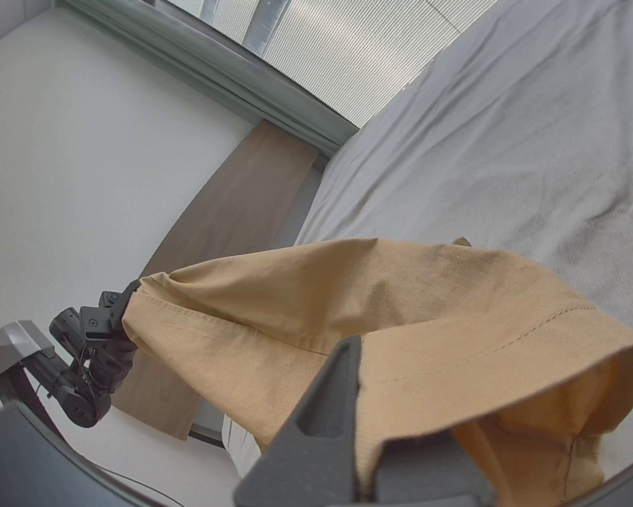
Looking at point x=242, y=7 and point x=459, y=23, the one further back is point x=242, y=7.
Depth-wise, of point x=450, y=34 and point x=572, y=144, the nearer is point x=572, y=144.
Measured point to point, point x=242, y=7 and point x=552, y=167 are 60.1 in apart.
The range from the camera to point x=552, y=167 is 7.5 in.
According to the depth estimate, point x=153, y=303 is 9.3 in from the camera.
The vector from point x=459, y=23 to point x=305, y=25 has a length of 28.7 in.
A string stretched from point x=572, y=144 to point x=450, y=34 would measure 40.6 in.
